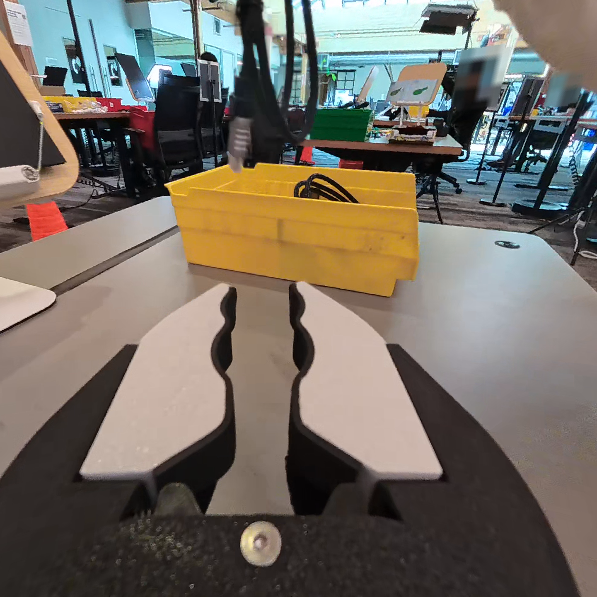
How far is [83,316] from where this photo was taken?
1.034 ft

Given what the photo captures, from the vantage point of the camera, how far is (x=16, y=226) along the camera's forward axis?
2.446 meters

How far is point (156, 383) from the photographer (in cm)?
7.7

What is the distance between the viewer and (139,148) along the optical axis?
2.638m

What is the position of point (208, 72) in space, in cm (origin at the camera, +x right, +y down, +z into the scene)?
(-81.7, -198.7, 296.6)

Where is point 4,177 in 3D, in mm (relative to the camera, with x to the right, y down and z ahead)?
(-231, -94, 243)

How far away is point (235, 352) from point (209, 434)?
0.731 feet

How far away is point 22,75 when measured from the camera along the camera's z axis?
11.75 inches

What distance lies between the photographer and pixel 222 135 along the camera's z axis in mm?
3712

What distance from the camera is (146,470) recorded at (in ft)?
0.192

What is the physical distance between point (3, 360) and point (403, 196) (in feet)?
1.706

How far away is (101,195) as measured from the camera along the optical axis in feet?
11.046

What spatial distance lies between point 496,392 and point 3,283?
505mm

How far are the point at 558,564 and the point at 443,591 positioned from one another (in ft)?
0.070

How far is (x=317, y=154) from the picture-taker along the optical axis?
4152mm

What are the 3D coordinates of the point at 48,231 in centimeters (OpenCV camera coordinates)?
(-127.7, -33.7, 158.8)
